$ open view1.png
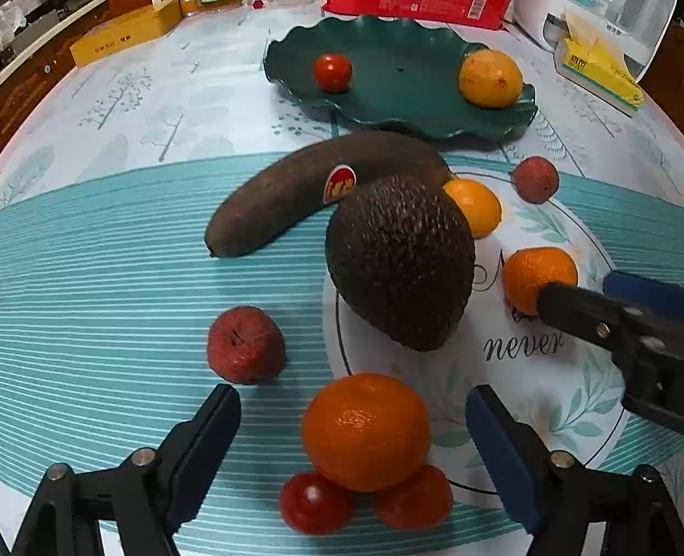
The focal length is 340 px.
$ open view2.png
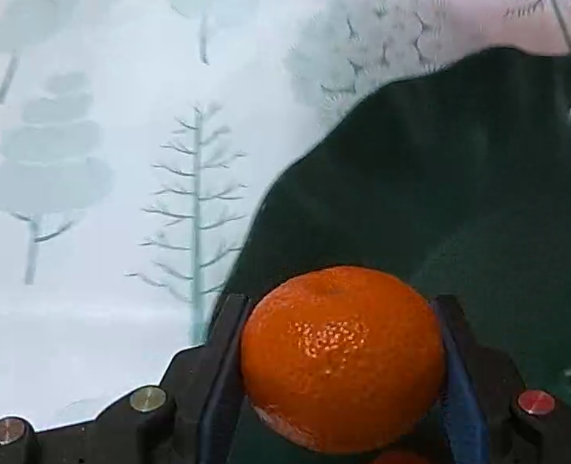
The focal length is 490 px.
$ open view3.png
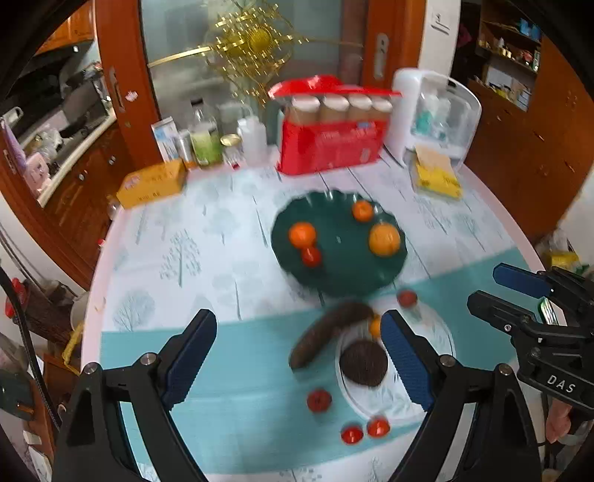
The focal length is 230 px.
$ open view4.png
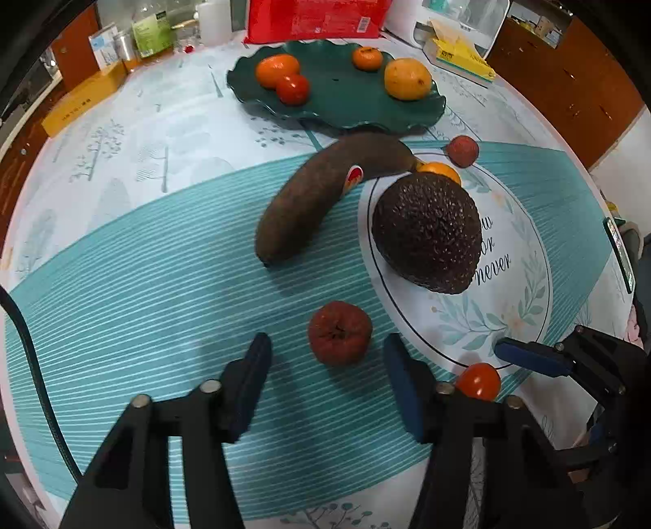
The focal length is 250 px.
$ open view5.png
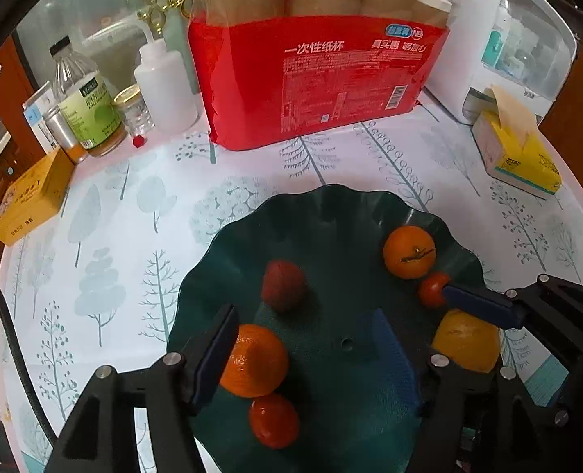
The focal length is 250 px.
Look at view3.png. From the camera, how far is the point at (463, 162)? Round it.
0.68 meters
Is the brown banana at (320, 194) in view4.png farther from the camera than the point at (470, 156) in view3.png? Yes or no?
no
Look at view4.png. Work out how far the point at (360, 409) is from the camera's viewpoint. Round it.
0.12 meters
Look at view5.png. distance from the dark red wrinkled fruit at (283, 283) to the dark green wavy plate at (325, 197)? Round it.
0.08 meters
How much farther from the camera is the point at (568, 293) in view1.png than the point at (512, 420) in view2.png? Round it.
0.04 meters
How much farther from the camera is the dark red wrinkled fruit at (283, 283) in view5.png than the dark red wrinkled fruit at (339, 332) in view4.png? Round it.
0.05 meters
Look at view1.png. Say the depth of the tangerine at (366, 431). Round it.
0.10 meters
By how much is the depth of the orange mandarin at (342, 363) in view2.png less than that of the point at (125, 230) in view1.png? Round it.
0.09 meters
